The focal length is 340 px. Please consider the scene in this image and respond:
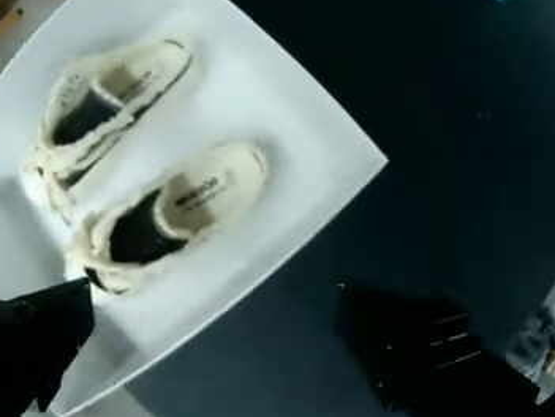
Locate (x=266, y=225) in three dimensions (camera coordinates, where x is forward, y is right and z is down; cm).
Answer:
(36.4, -1.2, 1.8)

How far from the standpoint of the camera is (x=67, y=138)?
11.64 inches

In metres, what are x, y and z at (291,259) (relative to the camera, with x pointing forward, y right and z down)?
(0.367, 0.017, 0.057)

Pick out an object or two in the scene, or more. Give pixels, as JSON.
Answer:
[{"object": "white shoebox", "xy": [305, 120]}, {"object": "shoe", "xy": [173, 209]}]

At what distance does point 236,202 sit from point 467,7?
42.3cm

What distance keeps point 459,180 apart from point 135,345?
445mm

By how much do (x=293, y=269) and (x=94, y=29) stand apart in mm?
337

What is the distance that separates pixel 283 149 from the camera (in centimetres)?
36.1

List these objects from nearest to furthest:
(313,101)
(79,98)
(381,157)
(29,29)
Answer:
1. (381,157)
2. (313,101)
3. (79,98)
4. (29,29)

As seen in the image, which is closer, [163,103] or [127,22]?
[127,22]

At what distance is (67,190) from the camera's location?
0.32m

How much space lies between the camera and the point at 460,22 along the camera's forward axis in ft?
1.18

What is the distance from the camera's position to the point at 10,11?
1.06 m

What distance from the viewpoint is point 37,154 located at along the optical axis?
28.8 centimetres

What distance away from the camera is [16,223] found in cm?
35.9

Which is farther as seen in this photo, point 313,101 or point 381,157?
point 313,101

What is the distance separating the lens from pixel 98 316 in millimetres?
368

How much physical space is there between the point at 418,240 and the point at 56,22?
447 millimetres
